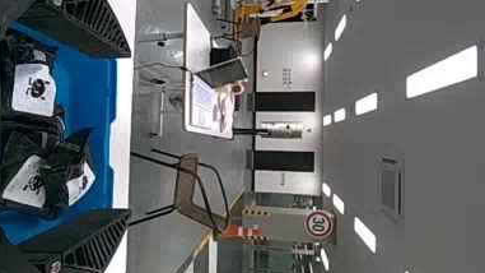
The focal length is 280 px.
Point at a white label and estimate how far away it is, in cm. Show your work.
Position in the image: (35, 91)
Edges: (31, 112), (37, 64)
Apparent size = √((37 - 31)² + (112 - 64)²) = 48 px
True size ≈ 6.4 cm
Distance = focal length · true size / apparent size = 280 · 6.4 / 48 = 37.3 cm
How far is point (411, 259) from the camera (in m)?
3.379
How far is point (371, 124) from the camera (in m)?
4.969
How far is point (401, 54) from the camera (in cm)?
382.8
